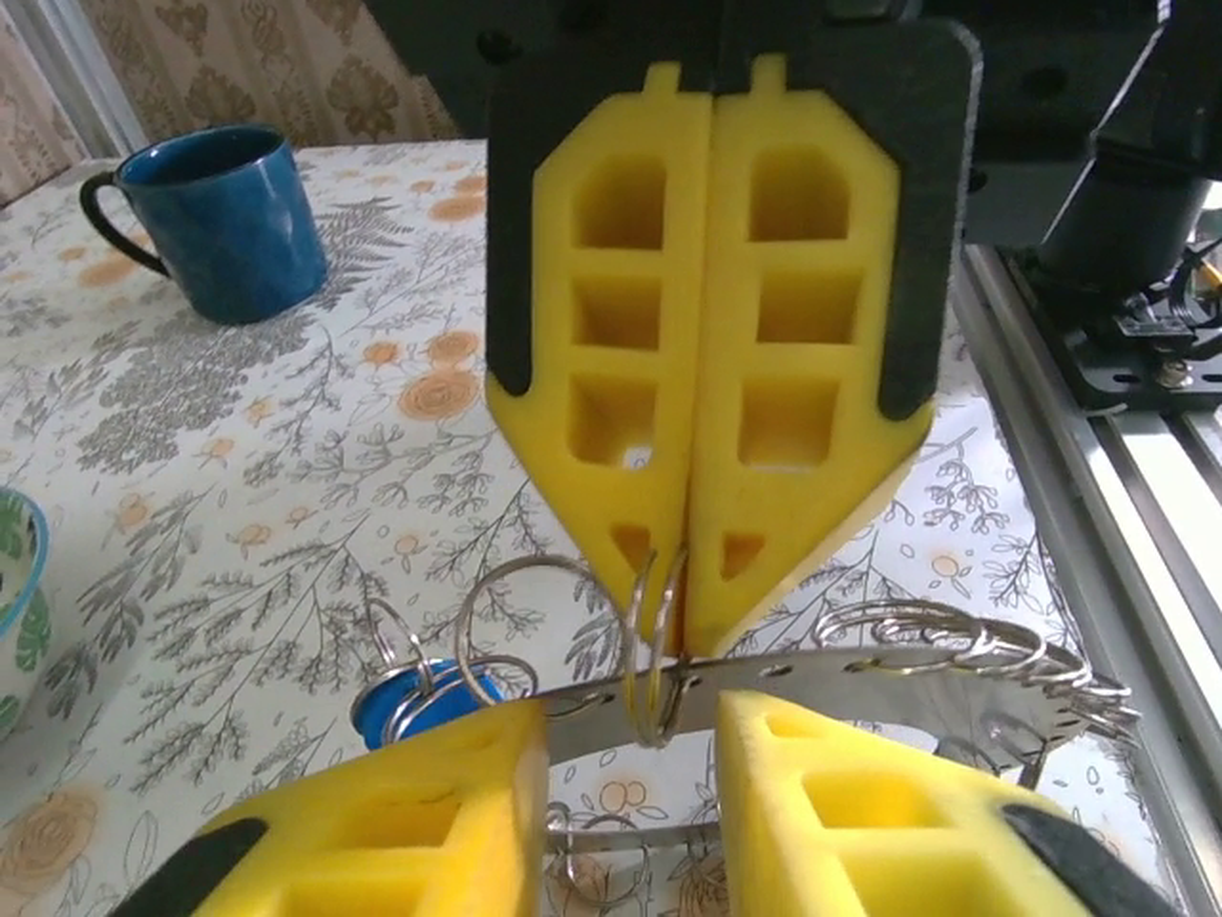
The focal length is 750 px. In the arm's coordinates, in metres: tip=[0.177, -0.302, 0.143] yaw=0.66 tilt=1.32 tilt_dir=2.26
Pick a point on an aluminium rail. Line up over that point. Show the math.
Aluminium rail: at (1089, 497)
Spot straight below the gripper: (632, 733)
Gap right in the picture ≈ 0.166 m
Gap up in the picture ≈ 0.157 m
Picture right, in the arm's axes = (cos(yaw), sin(yaw)) = (cos(0.66), sin(0.66)) = (0.790, 0.613)
Picture up, in the arm's axes = (-sin(yaw), cos(yaw)) = (-0.613, 0.790)
Move = gap right * picture right + gap up * picture up = 0.166 * (0.790, 0.613) + 0.157 * (-0.613, 0.790) = (0.035, 0.226) m
Goal = tip + move = (0.177, -0.302) + (0.035, 0.226) = (0.212, -0.076) m
Length of the move = sqrt(0.035^2 + 0.226^2) = 0.229 m
Lined up before moving (within 0.02 m)? 0.229 >= 0.02, so no
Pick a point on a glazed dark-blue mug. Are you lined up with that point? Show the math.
Glazed dark-blue mug: at (239, 232)
Spot straight below the gripper: (632, 733)
Gap right in the picture ≈ -0.211 m
Gap up in the picture ≈ 0.331 m
Picture right, in the arm's axes = (cos(yaw), sin(yaw)) = (cos(0.66), sin(0.66)) = (0.790, 0.613)
Picture up, in the arm's axes = (-sin(yaw), cos(yaw)) = (-0.613, 0.790)
Move = gap right * picture right + gap up * picture up = -0.211 * (0.790, 0.613) + 0.331 * (-0.613, 0.790) = (-0.370, 0.132) m
Goal = tip + move = (0.177, -0.302) + (-0.370, 0.132) = (-0.193, -0.170) m
Length of the move = sqrt((-0.370)^2 + 0.132^2) = 0.393 m
Lined up (within 0.02 m)? 0.393 >= 0.02, so no
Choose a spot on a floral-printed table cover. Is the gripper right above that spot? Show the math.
Floral-printed table cover: at (287, 497)
Spot straight below the gripper: (632, 733)
Gap right in the picture ≈ -0.159 m
Gap up in the picture ≈ 0.184 m
Picture right, in the arm's axes = (cos(yaw), sin(yaw)) = (cos(0.66), sin(0.66)) = (0.790, 0.613)
Picture up, in the arm's axes = (-sin(yaw), cos(yaw)) = (-0.613, 0.790)
Move = gap right * picture right + gap up * picture up = -0.159 * (0.790, 0.613) + 0.184 * (-0.613, 0.790) = (-0.238, 0.048) m
Goal = tip + move = (0.177, -0.302) + (-0.238, 0.048) = (-0.061, -0.254) m
Length of the move = sqrt((-0.238)^2 + 0.048^2) = 0.243 m
Lined up (within 0.02 m)? 0.243 >= 0.02, so no
